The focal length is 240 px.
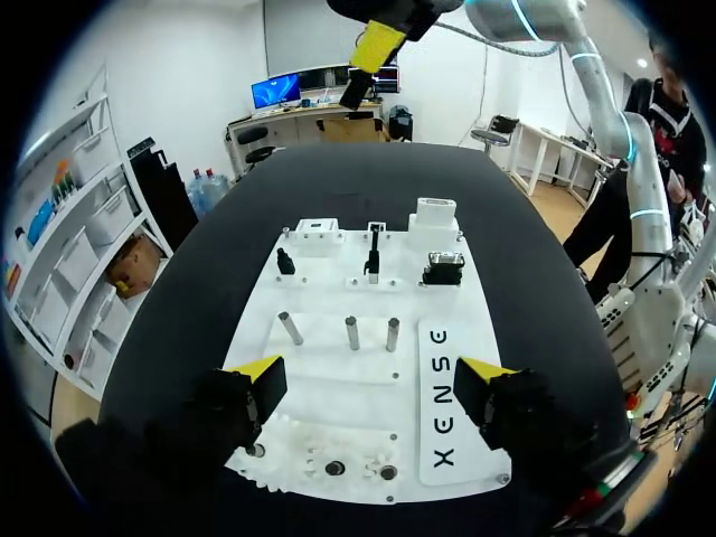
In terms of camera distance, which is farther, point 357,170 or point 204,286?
point 357,170

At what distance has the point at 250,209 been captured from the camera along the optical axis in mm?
392

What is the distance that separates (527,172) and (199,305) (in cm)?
314.1

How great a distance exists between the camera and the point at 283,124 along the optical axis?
228.4 centimetres

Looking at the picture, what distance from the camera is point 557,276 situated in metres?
0.250

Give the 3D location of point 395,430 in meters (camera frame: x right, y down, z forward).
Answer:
(0.019, 0.114, 0.144)

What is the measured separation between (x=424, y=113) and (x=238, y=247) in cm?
270.6

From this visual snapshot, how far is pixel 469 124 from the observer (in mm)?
2148

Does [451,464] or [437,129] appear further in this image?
[437,129]

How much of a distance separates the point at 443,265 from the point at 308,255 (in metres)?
0.161

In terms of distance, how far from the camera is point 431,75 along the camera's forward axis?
1.845 m

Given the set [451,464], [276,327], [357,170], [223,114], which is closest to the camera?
[451,464]

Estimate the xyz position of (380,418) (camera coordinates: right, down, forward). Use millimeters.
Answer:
(9, 108, 151)

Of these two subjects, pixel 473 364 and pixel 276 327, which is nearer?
pixel 473 364

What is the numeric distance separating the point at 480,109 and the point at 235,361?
2.997 metres

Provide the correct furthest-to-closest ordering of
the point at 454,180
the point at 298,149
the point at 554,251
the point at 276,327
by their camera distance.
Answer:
the point at 298,149, the point at 454,180, the point at 554,251, the point at 276,327

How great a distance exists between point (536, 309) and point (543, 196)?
2669mm

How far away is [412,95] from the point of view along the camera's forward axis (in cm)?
206.0

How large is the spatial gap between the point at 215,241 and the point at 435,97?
2.740 meters

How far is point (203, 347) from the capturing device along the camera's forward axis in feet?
0.643

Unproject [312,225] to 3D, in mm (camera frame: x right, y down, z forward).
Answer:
(-72, -61, 292)

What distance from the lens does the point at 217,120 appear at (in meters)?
1.735

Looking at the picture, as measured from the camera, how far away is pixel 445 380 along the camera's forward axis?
0.554 ft
